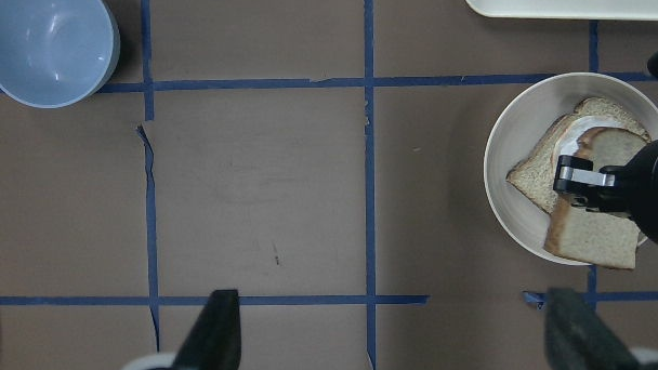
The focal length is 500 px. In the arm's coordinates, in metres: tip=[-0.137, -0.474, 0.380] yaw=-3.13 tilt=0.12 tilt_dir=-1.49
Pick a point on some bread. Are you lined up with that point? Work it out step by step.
Bread: pixel (595, 238)
Going straight down, the gripper lands at: (367, 178)
Offset right in the image ~ 0.214 m
Offset up in the image ~ -0.054 m
Image right, in the arm's axes = (cos(yaw), sin(yaw)) = (cos(-3.13), sin(-3.13)) = (-1.000, -0.012)
Image up, in the arm's axes = (-sin(yaw), cos(yaw)) = (0.012, -1.000)
Move = offset right * image right + offset up * image up = 0.214 * (-1.000, -0.012) + (-0.054) * (0.012, -1.000) = (-0.215, 0.051) m
New position = tip + move = (-0.137, -0.474) + (-0.215, 0.051) = (-0.352, -0.423) m
Distance to move = sqrt((-0.215)**2 + 0.051**2) = 0.221 m
Lined up (within 0.02 m)? 0.221 >= 0.02, so no
